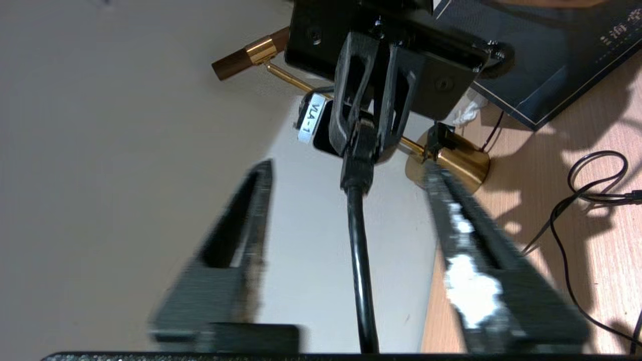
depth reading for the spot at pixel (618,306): 12.7 inches
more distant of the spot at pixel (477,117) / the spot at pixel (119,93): the spot at pixel (477,117)
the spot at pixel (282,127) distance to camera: 24.9 inches
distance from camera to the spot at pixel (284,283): 20.4 inches
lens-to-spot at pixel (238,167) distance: 22.3 inches
